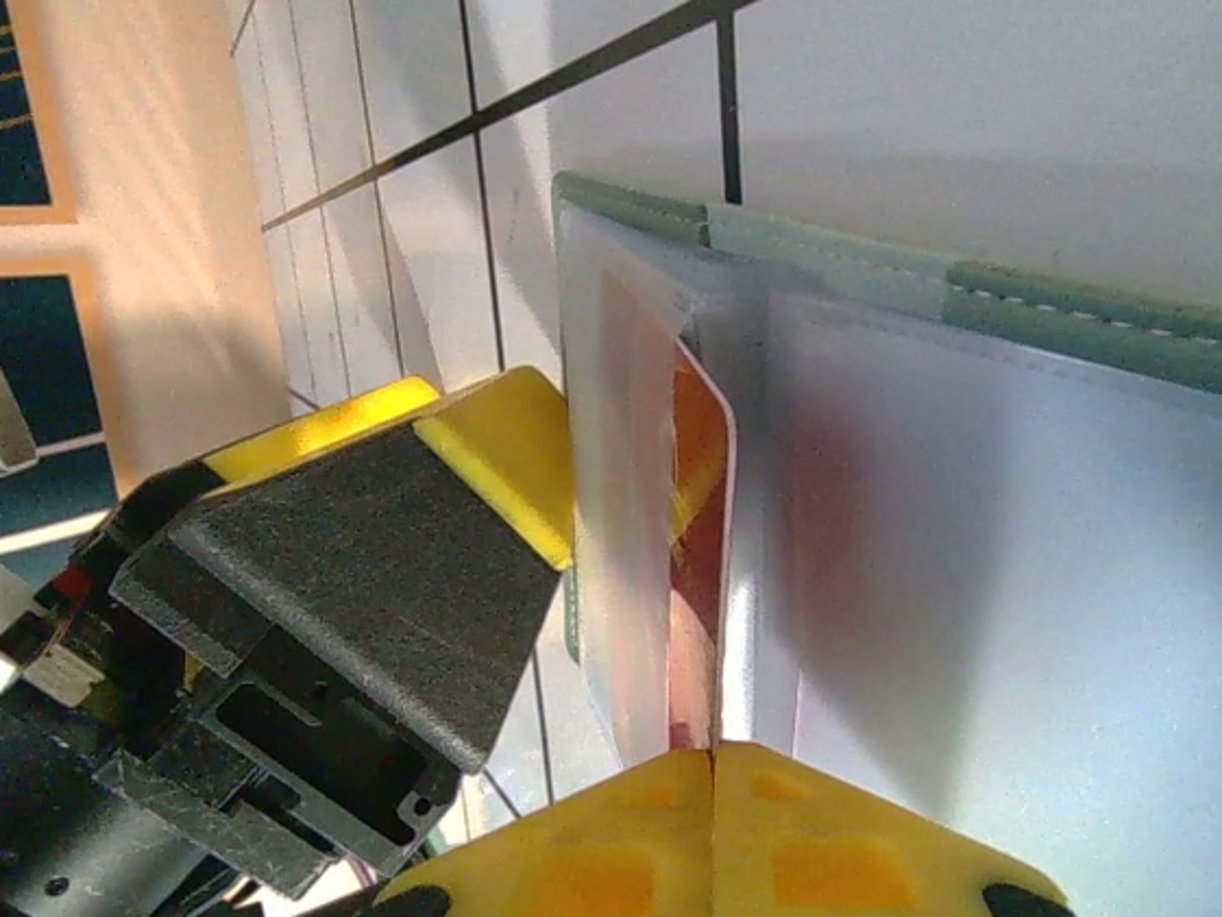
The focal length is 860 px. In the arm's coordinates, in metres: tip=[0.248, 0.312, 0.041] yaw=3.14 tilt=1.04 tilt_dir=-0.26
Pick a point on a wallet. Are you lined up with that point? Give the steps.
Wallet: at (1085, 602)
Where the gripper would land, going straight down: (898, 722)
Gap right in the image: about 0.023 m
Gap up in the image: about 0.024 m
Image right, in the arm's axes = (cos(yaw), sin(yaw)) = (cos(3.14), sin(3.14)) = (-1.000, 0.002)
Image up, in the arm's axes = (-sin(yaw), cos(yaw)) = (-0.002, -1.000)
Move = gap right * image right + gap up * image up = 0.023 * (-1.000, 0.002) + 0.024 * (-0.002, -1.000) = (-0.023, -0.024) m
Goal = tip + move = (0.248, 0.312) + (-0.023, -0.024) = (0.225, 0.288) m
Length of the move = sqrt((-0.023)^2 + (-0.024)^2) = 0.033 m
Lined up (within 0.02 m)? 0.033 >= 0.02, so no
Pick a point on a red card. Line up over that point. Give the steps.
Red card: at (693, 532)
Where the gripper would land, going straight down: (898, 722)
Gap right in the image: about -0.022 m
Gap up in the image: about 0.022 m
Image right, in the arm's axes = (cos(yaw), sin(yaw)) = (cos(3.14), sin(3.14)) = (-1.000, 0.002)
Image up, in the arm's axes = (-sin(yaw), cos(yaw)) = (-0.002, -1.000)
Move = gap right * image right + gap up * image up = -0.022 * (-1.000, 0.002) + 0.022 * (-0.002, -1.000) = (0.022, -0.022) m
Goal = tip + move = (0.248, 0.312) + (0.022, -0.022) = (0.270, 0.290) m
Length of the move = sqrt(0.022^2 + (-0.022)^2) = 0.031 m
Lined up before moving (within 0.02 m)? 0.031 >= 0.02, so no
